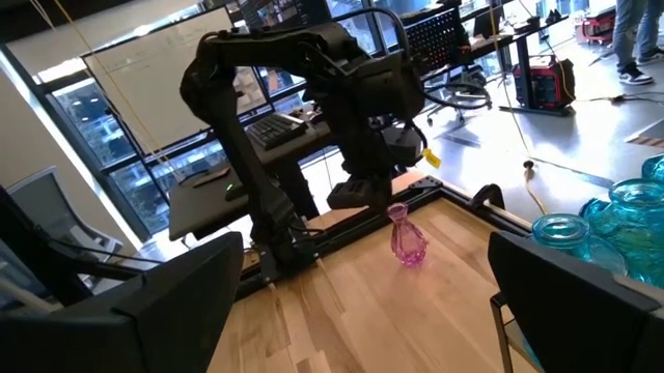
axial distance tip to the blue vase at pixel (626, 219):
0.10 m
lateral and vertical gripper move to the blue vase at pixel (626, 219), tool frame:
0.17 m right and 0.04 m down
